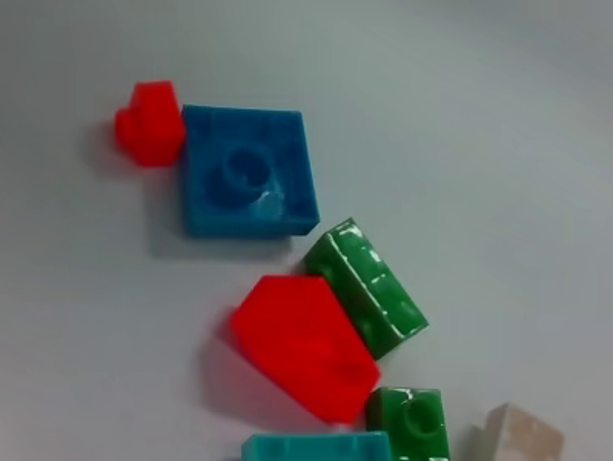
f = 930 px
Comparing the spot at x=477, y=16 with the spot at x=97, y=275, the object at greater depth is the spot at x=477, y=16.
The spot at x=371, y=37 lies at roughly 27.8 cm from the camera.
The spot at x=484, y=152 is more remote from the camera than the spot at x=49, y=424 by 7.5 cm.
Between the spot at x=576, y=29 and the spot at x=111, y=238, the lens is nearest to the spot at x=111, y=238.
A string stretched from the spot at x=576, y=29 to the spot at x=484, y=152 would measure 6.6 cm.
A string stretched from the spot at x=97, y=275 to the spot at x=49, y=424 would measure 3.6 cm.
